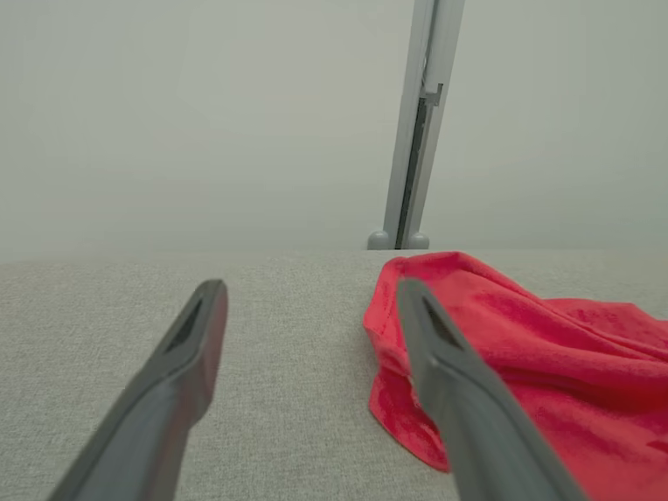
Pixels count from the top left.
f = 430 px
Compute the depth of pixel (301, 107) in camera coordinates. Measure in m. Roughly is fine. Roughly 0.69 m from the viewpoint.
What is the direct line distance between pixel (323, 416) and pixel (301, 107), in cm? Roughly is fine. About 55 cm.
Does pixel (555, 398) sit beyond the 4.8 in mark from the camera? yes
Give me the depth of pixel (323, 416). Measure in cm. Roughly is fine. About 25 cm from the camera.
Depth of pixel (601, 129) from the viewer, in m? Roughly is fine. The camera is 0.76 m from pixel (601, 129).
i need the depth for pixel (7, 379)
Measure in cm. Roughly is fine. The depth is 27 cm.
